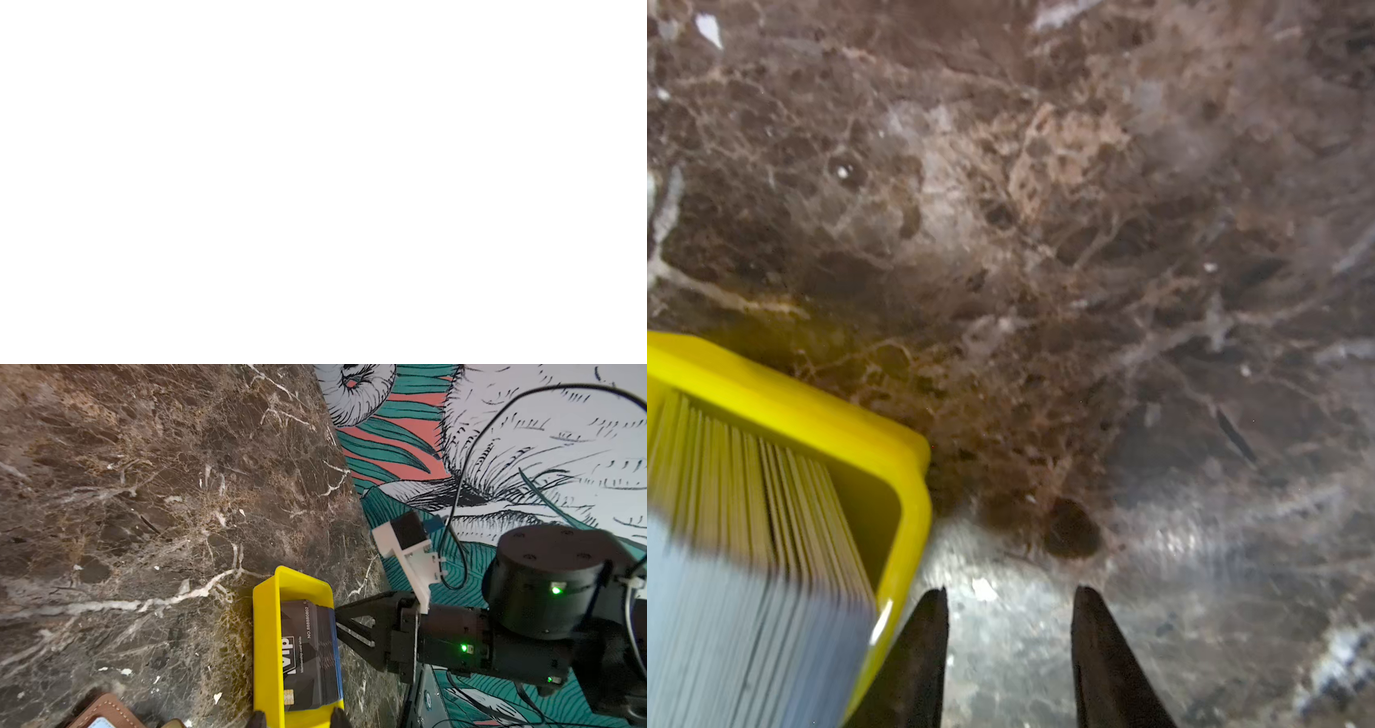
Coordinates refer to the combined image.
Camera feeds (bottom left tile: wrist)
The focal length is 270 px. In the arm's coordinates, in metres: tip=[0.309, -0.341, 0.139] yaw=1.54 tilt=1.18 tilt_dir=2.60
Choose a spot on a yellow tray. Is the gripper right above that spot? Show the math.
Yellow tray: at (264, 636)
Where the gripper would land: (138, 722)
Offset right in the image ≈ 0.081 m
Offset up in the image ≈ 0.061 m
Image right, in the arm's axes = (cos(yaw), sin(yaw)) = (cos(1.54), sin(1.54)) = (0.031, 1.000)
Image up, in the arm's axes = (-sin(yaw), cos(yaw)) = (-1.000, 0.031)
Move = offset right × image right + offset up × image up = 0.081 × (0.031, 1.000) + 0.061 × (-1.000, 0.031) = (-0.058, 0.083) m
Goal = tip + move = (0.309, -0.341) + (-0.058, 0.083) = (0.251, -0.258) m
Length of the move = √((-0.058)² + 0.083²) = 0.101 m
Lined up (within 0.02 m)? 0.101 ≥ 0.02, so no
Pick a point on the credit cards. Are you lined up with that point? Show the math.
Credit cards: at (308, 657)
Where the gripper would land: (138, 722)
Offset right in the image ≈ 0.120 m
Offset up in the image ≈ 0.046 m
Image right, in the arm's axes = (cos(yaw), sin(yaw)) = (cos(1.54), sin(1.54)) = (0.031, 1.000)
Image up, in the arm's axes = (-sin(yaw), cos(yaw)) = (-1.000, 0.031)
Move = offset right × image right + offset up × image up = 0.120 × (0.031, 1.000) + 0.046 × (-1.000, 0.031) = (-0.042, 0.121) m
Goal = tip + move = (0.309, -0.341) + (-0.042, 0.121) = (0.267, -0.220) m
Length of the move = √((-0.042)² + 0.121²) = 0.128 m
Lined up (within 0.02 m)? 0.128 ≥ 0.02, so no
